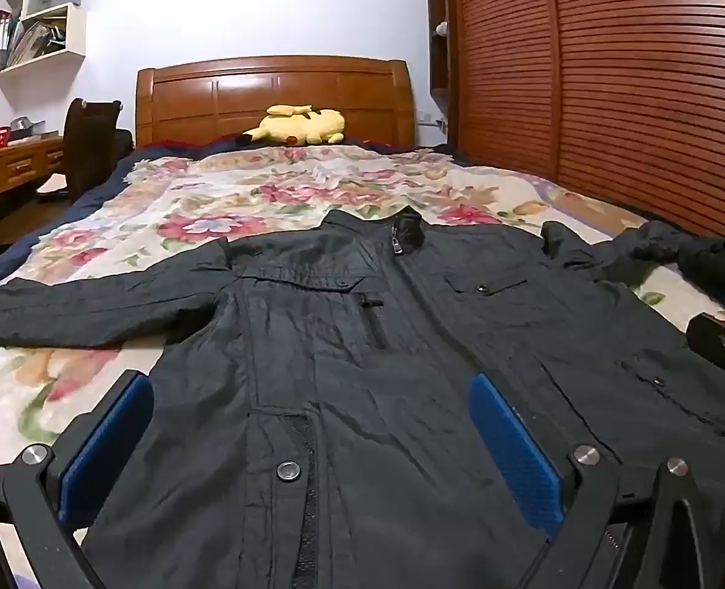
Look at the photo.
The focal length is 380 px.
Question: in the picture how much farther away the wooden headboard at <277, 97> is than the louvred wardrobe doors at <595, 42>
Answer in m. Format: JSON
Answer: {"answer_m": 0.857}

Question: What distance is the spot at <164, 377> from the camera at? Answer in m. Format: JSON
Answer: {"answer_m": 0.238}

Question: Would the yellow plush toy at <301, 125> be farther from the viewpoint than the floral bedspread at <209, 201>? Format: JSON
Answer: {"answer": true}

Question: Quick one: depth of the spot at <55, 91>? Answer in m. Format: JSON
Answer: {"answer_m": 1.289}

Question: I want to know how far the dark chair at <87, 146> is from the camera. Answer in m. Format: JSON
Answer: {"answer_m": 0.970}

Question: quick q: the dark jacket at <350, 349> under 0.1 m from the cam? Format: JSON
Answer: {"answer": false}

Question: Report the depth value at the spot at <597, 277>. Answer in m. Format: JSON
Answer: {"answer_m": 0.424}

